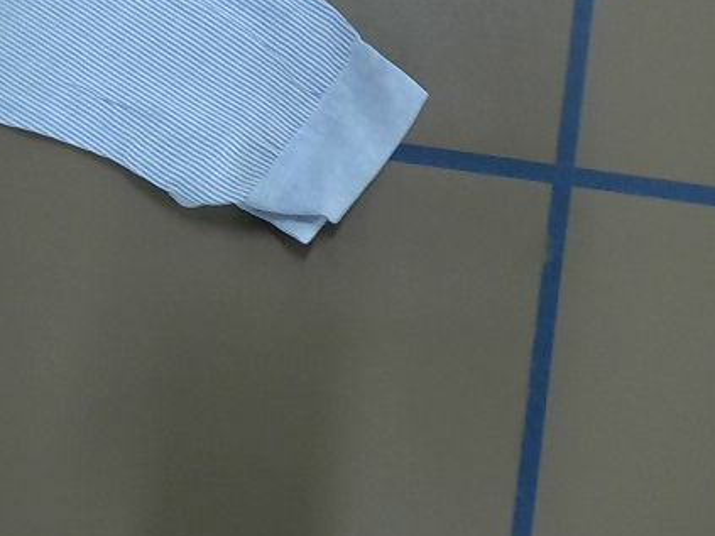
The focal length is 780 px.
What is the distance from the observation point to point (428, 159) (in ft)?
1.309

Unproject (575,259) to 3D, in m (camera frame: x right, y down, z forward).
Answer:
(0.109, -0.004, 0.393)

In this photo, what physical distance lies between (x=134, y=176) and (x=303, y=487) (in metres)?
0.178

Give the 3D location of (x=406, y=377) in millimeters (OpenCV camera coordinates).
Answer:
(24, 54, 387)

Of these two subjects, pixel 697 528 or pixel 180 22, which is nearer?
pixel 697 528

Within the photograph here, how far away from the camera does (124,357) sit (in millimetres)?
389

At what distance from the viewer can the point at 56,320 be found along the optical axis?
39.1cm

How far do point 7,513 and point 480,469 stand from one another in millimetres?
232

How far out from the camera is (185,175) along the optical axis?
1.284 ft

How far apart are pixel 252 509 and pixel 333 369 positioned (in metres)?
0.078

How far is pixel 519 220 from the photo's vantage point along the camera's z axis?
0.395m

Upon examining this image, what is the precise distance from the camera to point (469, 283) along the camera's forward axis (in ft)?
1.285

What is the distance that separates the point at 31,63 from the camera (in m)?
0.405

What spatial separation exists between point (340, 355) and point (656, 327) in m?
0.157

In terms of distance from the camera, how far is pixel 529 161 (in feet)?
1.305

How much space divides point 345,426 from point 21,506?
163 millimetres

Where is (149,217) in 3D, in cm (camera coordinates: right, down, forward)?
(-10.6, -2.6, 39.7)

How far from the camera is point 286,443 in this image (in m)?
0.384

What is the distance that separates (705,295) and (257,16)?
26.9cm
